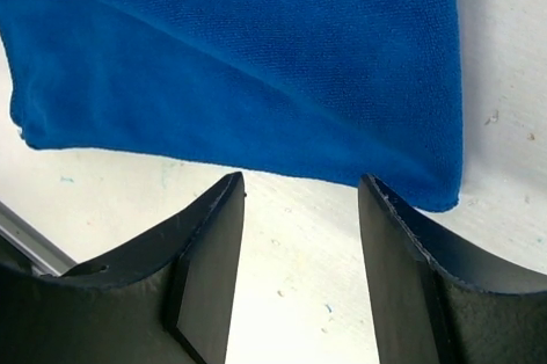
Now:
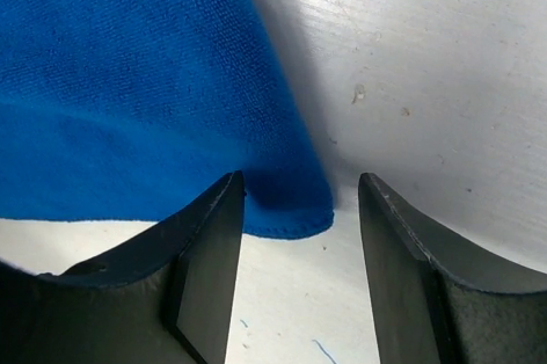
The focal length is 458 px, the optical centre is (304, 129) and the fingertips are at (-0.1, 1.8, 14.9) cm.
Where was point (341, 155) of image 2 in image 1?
[465, 165]
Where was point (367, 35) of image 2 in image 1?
[512, 71]
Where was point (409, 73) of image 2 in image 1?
[541, 105]
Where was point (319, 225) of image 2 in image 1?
[442, 206]
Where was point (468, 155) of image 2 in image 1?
out of view
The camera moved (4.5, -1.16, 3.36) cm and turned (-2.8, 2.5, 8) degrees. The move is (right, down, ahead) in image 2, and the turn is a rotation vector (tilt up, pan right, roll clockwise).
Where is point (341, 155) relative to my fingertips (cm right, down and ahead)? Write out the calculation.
Match in image 1: (465, 165)
Lens distortion: small
Corrected for the turn = (465, 165) rotated by (2.8, -2.5, -8) degrees = (445, 121)
Parallax in x = 445 - 341 = 104 px
Pixels from centre = 445 - 304 = 141 px
Depth = (focal length * move right - pixels from centre * move ahead) / parallax = (458 * 4.5 - 141 * 3.36) / 104 = (2061 - 473.76) / 104 = 1587.24 / 104 = 15.3 cm
Right of the camera = (x - centre x) * depth / focal length = (341 - 304) * 15.3 / 458 = 1.2 cm
Down from the camera = (y - centre y) * depth / focal length = (155 - 129) * 15.3 / 458 = 0.9 cm
From the fingertips = (right, down, depth) - fingertips = (1.2, 0.9, 15.3) - (-0.1, 1.8, 14.9) = (1.3, -0.9, 0.4) cm
Between the fingers? maybe
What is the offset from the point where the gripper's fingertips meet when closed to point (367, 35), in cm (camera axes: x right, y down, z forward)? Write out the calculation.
Match in image 1: (512, 71)
Lens distortion: small
Corrected for the turn = (512, 71) rotated by (2.8, -2.5, -8) degrees = (479, 23)
Parallax in x = 479 - 367 = 112 px
Pixels from centre = 479 - 304 = 175 px
Depth = (focal length * move right - pixels from centre * move ahead) / parallax = (458 * 4.5 - 175 * 3.36) / 112 = (2061 - 588) / 112 = 1473 / 112 = 13.2 cm
Right of the camera = (x - centre x) * depth / focal length = (367 - 304) * 13.2 / 458 = 1.8 cm
Down from the camera = (y - centre y) * depth / focal length = (35 - 129) * 13.2 / 458 = -2.7 cm
From the fingertips = (right, down, depth) - fingertips = (1.8, -2.7, 13.2) - (-0.1, 1.8, 14.9) = (1.9, -4.5, -1.7) cm
Between the fingers? no
